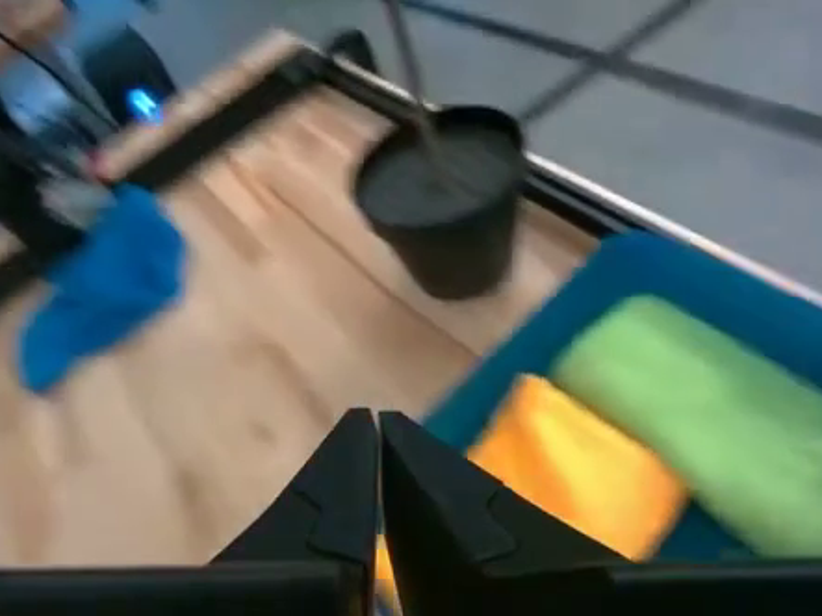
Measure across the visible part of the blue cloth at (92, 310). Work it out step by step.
Real size ≈ 20.7 cm
Edges: (29, 389), (167, 219)
Apparent size = √((167 − 29)² + (389 − 219)²) = 219 px
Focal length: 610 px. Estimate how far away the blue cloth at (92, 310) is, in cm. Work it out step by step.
Distance from the camera = focal length × real size ÷ apparent size = 610 × 20.7 ÷ 219 = 57.7 cm
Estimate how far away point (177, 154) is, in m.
0.71
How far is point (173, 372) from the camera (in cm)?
51.3
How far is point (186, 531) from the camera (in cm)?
41.4
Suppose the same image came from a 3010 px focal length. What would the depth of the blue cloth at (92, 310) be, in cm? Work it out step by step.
Distance from the camera = focal length × real size ÷ apparent size = 3010 × 20.7 ÷ 219 = 284.5 cm
